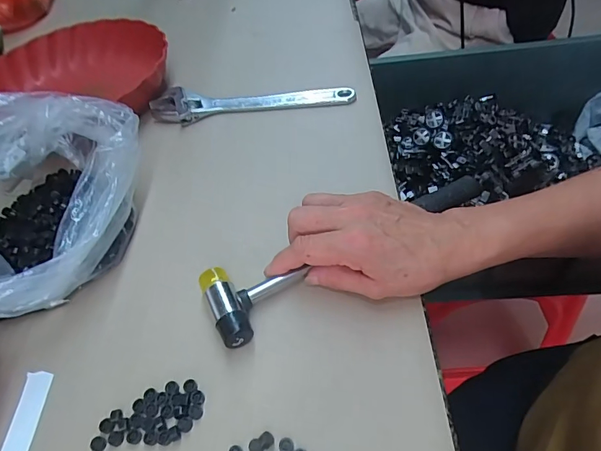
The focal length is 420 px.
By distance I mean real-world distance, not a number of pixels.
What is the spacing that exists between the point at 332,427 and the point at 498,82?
624 millimetres

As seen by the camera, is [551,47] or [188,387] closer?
[188,387]

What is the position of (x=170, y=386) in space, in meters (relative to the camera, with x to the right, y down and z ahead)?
(-0.091, 0.113, 0.298)

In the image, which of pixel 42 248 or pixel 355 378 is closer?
pixel 355 378

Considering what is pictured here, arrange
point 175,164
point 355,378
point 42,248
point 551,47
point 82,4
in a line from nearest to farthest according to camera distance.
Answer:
1. point 355,378
2. point 42,248
3. point 175,164
4. point 551,47
5. point 82,4

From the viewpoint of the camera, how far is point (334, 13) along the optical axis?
653 mm

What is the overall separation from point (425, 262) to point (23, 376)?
0.31 meters

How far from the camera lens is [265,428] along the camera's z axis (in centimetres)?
27.2

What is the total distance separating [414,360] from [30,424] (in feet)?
0.89

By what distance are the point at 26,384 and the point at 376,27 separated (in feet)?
3.33

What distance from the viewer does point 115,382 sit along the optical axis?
12.06 inches

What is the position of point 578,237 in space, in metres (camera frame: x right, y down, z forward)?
(0.209, 0.009, 0.319)

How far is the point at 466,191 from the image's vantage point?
36.6cm

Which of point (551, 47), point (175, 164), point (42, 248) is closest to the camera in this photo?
point (42, 248)

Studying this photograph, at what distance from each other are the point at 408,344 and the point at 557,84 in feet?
1.97

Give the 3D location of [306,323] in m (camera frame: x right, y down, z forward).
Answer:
(0.004, 0.073, 0.317)

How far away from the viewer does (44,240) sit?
0.37 meters

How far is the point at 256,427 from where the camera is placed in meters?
0.27

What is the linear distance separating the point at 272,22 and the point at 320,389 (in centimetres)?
61.0

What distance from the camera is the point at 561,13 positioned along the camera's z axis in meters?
0.85

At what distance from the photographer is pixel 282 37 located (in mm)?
708

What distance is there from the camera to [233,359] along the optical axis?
30.6cm

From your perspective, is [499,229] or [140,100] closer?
[499,229]
